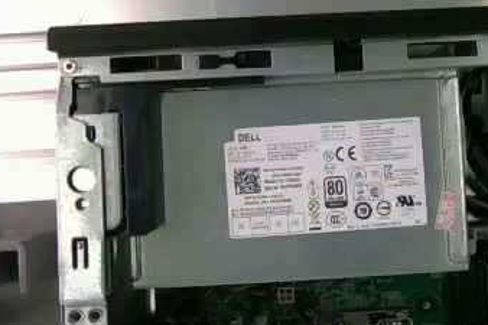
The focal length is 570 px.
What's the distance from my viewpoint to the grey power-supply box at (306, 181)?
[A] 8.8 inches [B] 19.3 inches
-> [A]
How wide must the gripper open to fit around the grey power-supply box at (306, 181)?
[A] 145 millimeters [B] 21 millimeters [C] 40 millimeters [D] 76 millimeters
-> [D]
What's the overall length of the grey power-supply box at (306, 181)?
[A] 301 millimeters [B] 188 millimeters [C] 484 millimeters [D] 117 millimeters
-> [D]
